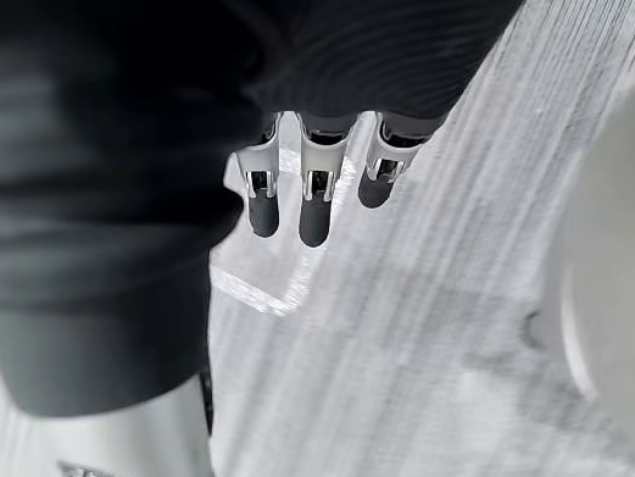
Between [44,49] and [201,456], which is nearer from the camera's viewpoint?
[44,49]

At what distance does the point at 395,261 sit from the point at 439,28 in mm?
507

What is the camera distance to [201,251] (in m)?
0.057

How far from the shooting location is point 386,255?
1.843ft

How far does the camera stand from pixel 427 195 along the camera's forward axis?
1.796 ft

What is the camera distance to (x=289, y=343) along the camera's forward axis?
22.97 inches

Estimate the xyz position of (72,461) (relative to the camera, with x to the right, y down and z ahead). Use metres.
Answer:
(-0.035, 0.032, 0.048)

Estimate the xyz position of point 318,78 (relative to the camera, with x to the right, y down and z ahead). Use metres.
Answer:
(0.000, -0.033, 0.078)

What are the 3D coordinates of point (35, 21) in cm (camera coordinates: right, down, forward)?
(-2.8, -2.2, 3.5)

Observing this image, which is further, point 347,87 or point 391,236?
point 391,236

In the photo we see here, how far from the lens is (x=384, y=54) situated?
0.238ft

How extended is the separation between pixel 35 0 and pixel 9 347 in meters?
0.040

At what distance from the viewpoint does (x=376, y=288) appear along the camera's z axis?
22.34 inches

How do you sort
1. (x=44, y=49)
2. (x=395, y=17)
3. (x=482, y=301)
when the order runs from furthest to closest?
1. (x=482, y=301)
2. (x=395, y=17)
3. (x=44, y=49)

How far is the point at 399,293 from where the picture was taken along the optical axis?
22.25 inches

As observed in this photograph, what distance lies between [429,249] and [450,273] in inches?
1.85

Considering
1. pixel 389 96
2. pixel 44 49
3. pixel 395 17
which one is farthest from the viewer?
pixel 389 96

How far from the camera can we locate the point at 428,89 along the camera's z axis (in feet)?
0.283

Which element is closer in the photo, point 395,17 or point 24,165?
point 24,165

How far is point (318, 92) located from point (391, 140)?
6.9 centimetres

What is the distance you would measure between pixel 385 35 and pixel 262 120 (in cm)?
2.6

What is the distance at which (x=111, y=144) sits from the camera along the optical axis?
1.70 inches

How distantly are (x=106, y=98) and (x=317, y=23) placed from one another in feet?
0.125
